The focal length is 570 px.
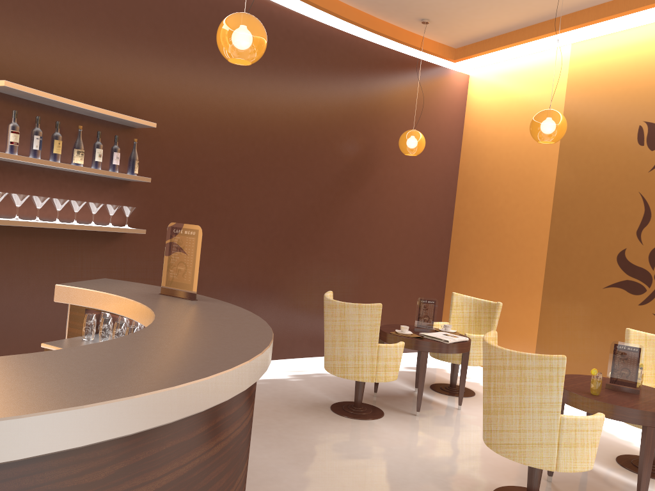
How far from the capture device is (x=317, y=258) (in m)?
6.40

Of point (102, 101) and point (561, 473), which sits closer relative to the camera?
point (561, 473)

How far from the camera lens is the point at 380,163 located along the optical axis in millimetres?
6834

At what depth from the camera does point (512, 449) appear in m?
3.28

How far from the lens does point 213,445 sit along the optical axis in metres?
1.82

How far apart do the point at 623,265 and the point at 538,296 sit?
40.3 inches

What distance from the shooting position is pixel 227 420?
6.26 ft

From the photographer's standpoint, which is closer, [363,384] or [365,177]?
[363,384]

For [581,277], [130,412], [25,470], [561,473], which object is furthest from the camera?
[581,277]

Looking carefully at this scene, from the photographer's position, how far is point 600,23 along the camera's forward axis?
18.4 feet

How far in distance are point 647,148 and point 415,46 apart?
2834 millimetres

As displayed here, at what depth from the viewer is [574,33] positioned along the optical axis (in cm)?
592

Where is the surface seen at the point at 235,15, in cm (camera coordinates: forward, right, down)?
(326, -53, -132)

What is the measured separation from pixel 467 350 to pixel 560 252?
69.8 inches

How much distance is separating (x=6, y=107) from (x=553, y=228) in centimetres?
527

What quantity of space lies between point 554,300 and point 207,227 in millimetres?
3750

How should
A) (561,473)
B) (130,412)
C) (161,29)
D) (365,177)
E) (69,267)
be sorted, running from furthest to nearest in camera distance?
(365,177) > (161,29) > (69,267) > (561,473) > (130,412)

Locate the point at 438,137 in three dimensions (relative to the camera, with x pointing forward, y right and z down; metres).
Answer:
(7.30, 1.43, -1.39)

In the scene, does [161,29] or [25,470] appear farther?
[161,29]

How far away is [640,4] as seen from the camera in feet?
16.7

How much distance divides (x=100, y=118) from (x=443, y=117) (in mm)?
4413

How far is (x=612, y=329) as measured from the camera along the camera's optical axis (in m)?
5.55

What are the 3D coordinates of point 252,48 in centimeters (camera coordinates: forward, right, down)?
(327, -43, -113)
